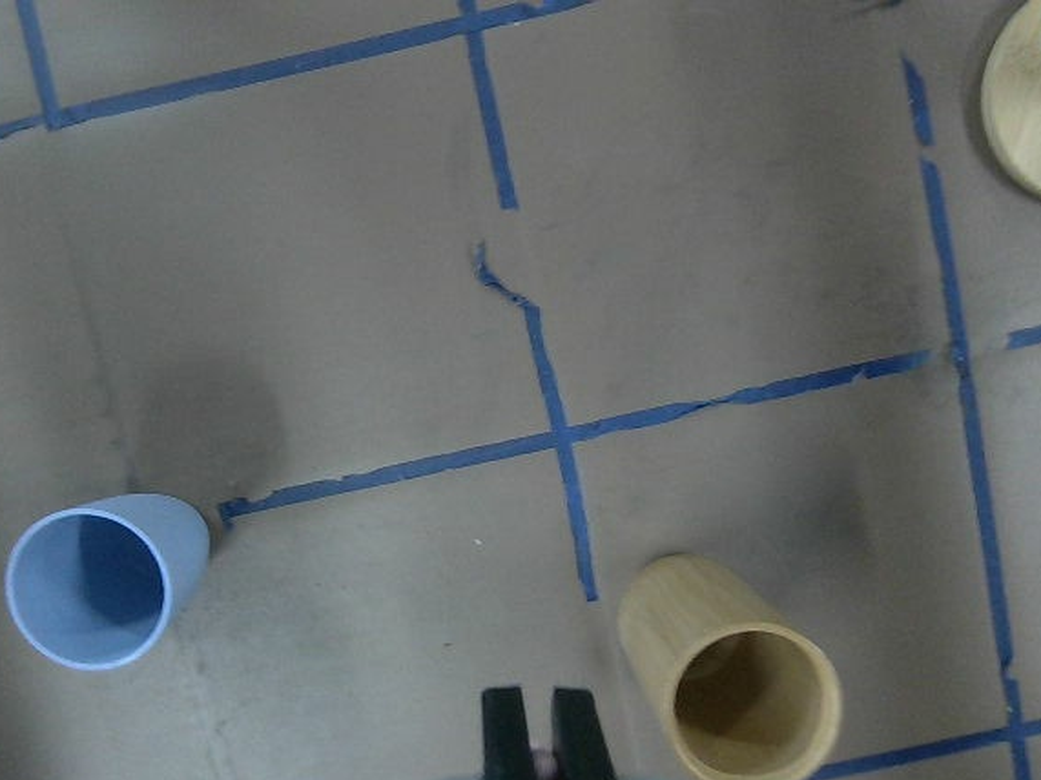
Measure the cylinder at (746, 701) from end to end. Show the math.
Real size ≈ 13.6 cm
Opposite edges: (632, 588), (814, 769)
Size in pixels = sqrt((814 - 632)^2 + (769 - 588)^2) = 257 px
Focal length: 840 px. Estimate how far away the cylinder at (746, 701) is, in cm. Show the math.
Depth = focal length * real size / size in pixels = 840 * 13.6 / 257 = 44.5 cm
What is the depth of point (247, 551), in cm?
50.5
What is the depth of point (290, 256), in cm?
48.3
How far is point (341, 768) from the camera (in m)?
0.521
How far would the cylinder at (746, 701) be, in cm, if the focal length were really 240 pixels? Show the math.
Depth = focal length * real size / size in pixels = 240 * 13.6 / 257 = 12.7 cm
